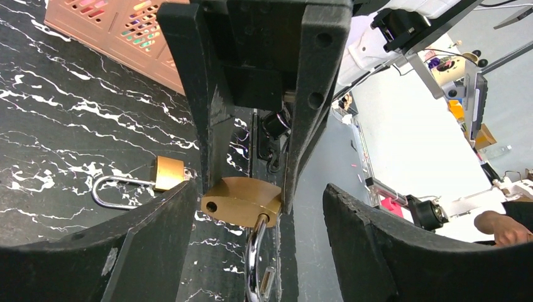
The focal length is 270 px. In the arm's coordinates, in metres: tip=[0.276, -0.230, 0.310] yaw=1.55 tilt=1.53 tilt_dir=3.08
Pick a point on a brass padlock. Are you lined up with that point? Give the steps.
Brass padlock: pixel (243, 197)
Where the gripper would land if lowered vertically: (236, 197)
Offset right in the image ≈ 0.005 m
Offset up in the image ≈ 0.002 m
Image right, in the arm's axes = (cos(yaw), sin(yaw)) = (cos(1.55), sin(1.55)) = (0.021, 1.000)
Image up, in the arm's axes = (-sin(yaw), cos(yaw)) = (-1.000, 0.021)
Move = offset right · image right + offset up · image up = 0.005 · (0.021, 1.000) + 0.002 · (-1.000, 0.021) = (-0.002, 0.005) m
Target = tip + move = (0.276, -0.230) + (-0.002, 0.005) = (0.274, -0.225) m
Length of the move = √((-0.002)² + 0.005²) = 0.005 m
Lined up (within 0.02 m)? 0.005 < 0.02, so yes
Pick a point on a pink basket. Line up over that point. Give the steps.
Pink basket: pixel (114, 25)
Where the gripper would land if lowered vertically: (236, 197)
Offset right in the image ≈ -0.116 m
Offset up in the image ≈ 0.344 m
Image right, in the arm's axes = (cos(yaw), sin(yaw)) = (cos(1.55), sin(1.55)) = (0.021, 1.000)
Image up, in the arm's axes = (-sin(yaw), cos(yaw)) = (-1.000, 0.021)
Move = offset right · image right + offset up · image up = -0.116 · (0.021, 1.000) + 0.344 · (-1.000, 0.021) = (-0.346, -0.109) m
Target = tip + move = (0.276, -0.230) + (-0.346, -0.109) = (-0.070, -0.339) m
Length of the move = √((-0.346)² + (-0.109)²) = 0.363 m
Already lined up (within 0.02 m)? 0.363 ≥ 0.02, so no
